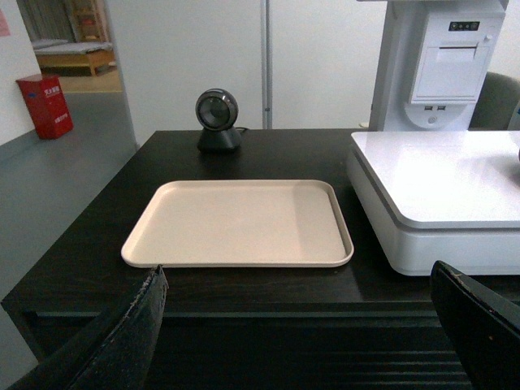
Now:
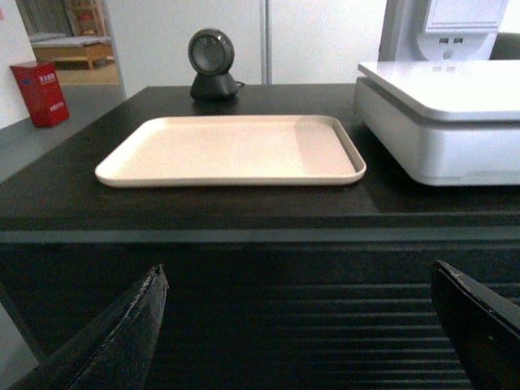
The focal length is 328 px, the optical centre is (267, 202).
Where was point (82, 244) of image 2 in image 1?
hidden
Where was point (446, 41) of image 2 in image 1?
[430, 108]
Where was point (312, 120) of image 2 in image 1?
[309, 184]
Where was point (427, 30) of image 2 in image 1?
[413, 102]
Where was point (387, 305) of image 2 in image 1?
[371, 368]
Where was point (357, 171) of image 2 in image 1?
[346, 253]
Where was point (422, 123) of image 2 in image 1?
[399, 224]
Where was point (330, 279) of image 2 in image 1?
[322, 349]
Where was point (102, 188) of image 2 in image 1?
[128, 268]
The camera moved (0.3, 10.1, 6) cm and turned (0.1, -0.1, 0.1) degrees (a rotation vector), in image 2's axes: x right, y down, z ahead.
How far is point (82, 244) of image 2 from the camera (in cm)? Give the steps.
In image 1: hidden, so can't triangulate
Depth ~ 32.8 cm
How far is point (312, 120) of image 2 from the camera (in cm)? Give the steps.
In image 1: (309, 184)
Lens distortion: small
Corrected for the turn = (309, 184) rotated by (-0.1, 0.1, -0.1) degrees = (310, 184)
Parallax in y = 184 - 120 = 64 px
Pixels from centre = 184 - 202 = -18 px
Depth = (focal length * move down - pixels from centre * move ahead) / parallax = (328 * 10.1 - (-18) * 6) / 64 = (3312.8 - (-108)) / 64 = 3420.8 / 64 = 53.5 cm
